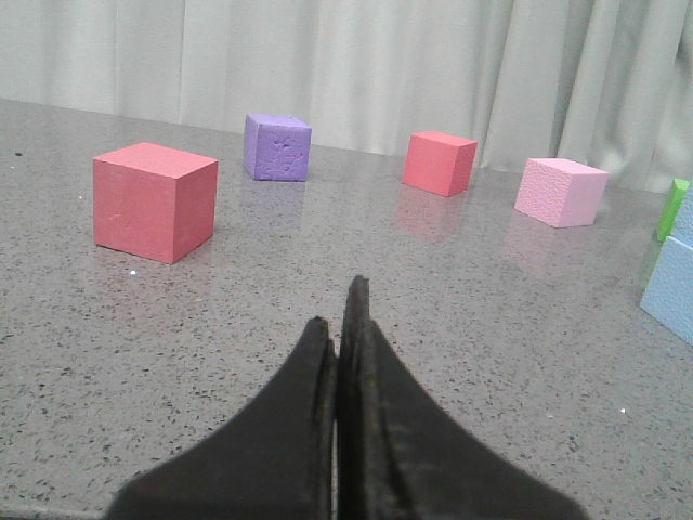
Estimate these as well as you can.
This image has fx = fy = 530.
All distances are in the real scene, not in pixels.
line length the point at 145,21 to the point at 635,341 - 68.2 cm
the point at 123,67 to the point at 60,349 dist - 58.0 cm
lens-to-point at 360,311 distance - 11.0 cm
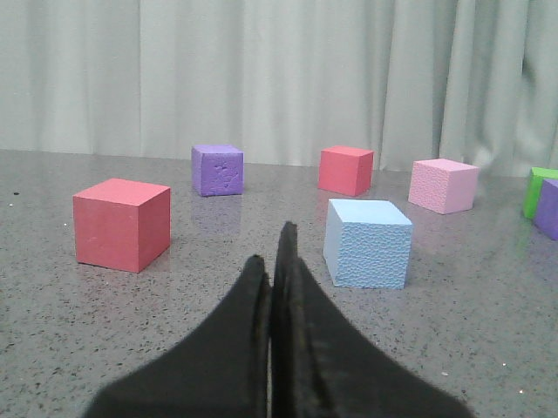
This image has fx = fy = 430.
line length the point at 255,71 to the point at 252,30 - 6.8 cm
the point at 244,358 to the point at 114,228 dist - 32.2 cm
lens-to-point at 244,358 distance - 6.4 cm
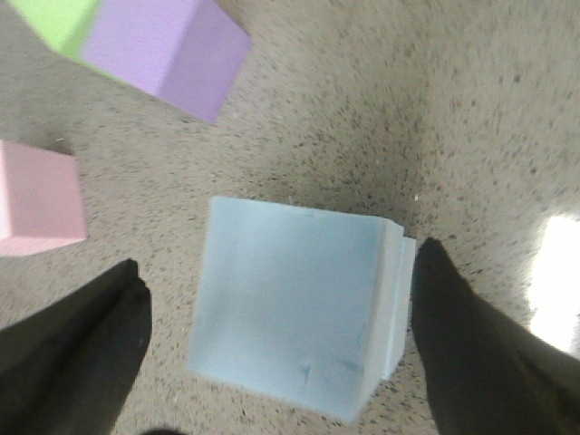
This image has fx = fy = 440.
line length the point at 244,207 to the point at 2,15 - 35.1 cm
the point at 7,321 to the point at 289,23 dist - 29.7 cm
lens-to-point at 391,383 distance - 23.5 cm
